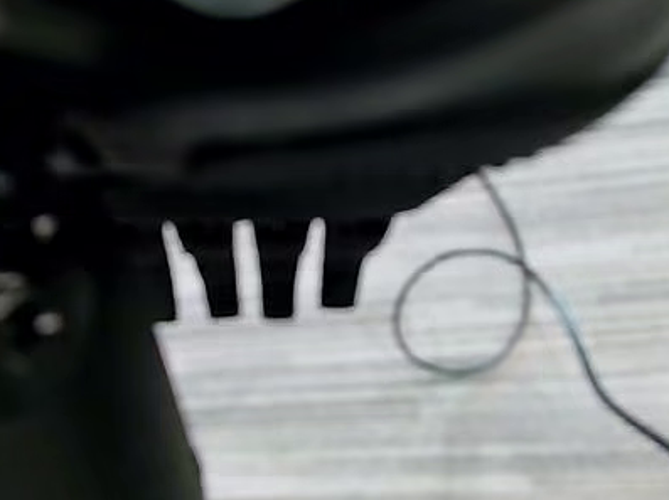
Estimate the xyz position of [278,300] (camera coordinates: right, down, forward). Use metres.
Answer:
(-0.017, 0.015, 0.149)

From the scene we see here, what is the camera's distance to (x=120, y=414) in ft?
0.212

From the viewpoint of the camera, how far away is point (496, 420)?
0.608 m

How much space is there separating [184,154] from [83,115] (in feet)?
0.035

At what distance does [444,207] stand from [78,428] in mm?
689

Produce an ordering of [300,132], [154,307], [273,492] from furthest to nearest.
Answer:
[273,492]
[154,307]
[300,132]

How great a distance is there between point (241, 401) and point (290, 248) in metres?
0.551

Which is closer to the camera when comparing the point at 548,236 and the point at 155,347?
the point at 155,347

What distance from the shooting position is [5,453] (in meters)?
0.055

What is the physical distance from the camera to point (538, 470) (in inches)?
23.00

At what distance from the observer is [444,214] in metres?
0.717

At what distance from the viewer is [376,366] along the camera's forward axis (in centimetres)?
64.0

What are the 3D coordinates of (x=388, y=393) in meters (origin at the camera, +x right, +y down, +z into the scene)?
(0.067, 0.178, 0.625)

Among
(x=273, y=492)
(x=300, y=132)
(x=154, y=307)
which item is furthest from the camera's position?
(x=273, y=492)

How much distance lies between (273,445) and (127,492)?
1.897ft

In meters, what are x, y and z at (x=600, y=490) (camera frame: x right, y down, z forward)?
(0.293, 0.268, 0.573)

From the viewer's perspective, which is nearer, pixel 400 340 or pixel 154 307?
pixel 154 307

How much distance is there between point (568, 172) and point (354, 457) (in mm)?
462

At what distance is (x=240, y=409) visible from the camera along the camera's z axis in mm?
625

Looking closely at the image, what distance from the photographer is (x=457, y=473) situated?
585 millimetres

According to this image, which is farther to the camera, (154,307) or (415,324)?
(415,324)

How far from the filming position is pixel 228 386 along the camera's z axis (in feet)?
2.097

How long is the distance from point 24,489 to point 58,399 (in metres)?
0.013
